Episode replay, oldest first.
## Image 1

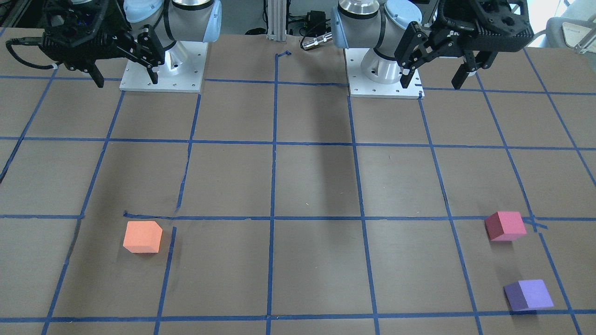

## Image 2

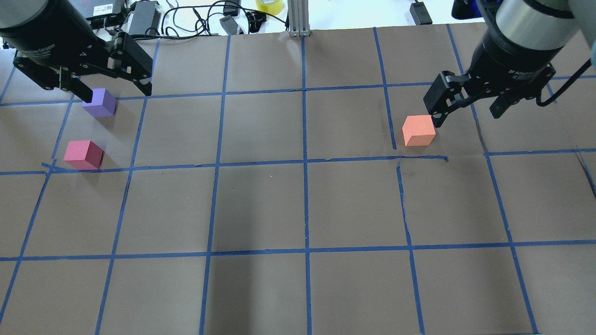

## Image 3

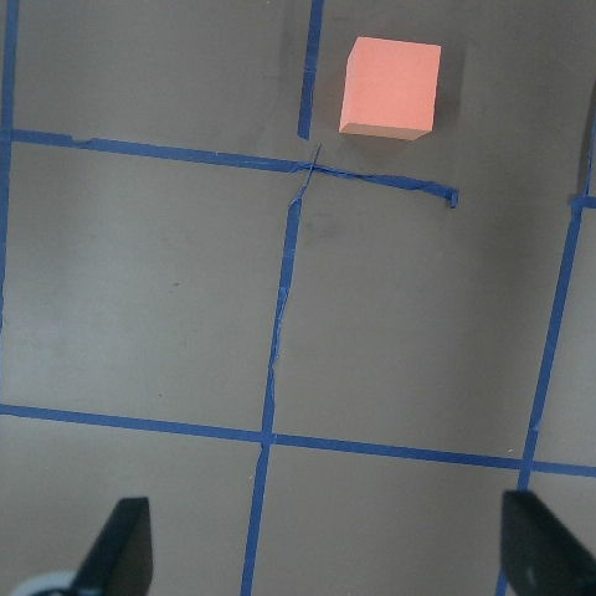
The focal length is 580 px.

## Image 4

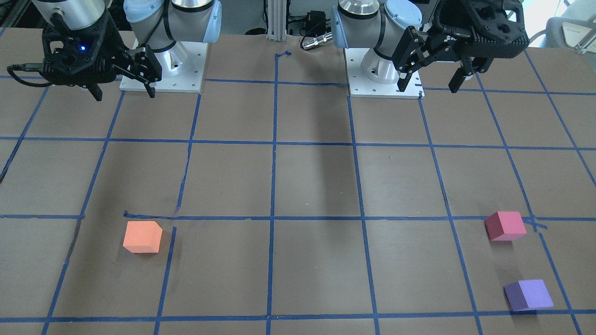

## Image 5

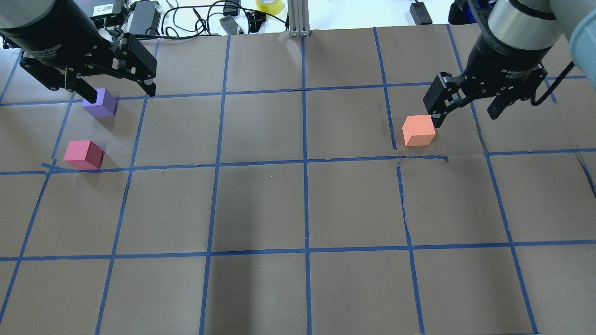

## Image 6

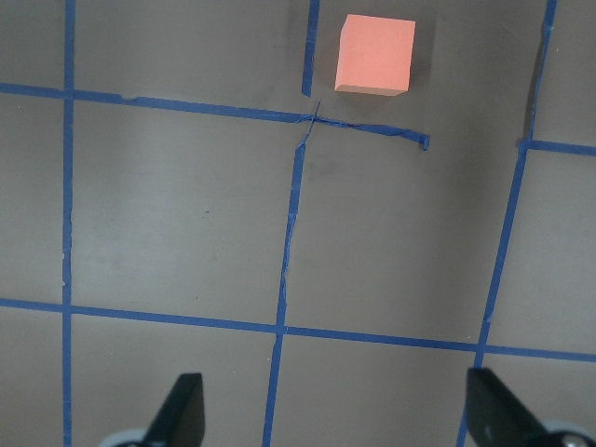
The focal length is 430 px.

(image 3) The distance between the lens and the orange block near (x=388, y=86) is forty-one centimetres.
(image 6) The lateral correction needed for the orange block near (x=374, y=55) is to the right.
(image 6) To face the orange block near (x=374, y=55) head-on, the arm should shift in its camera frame up.
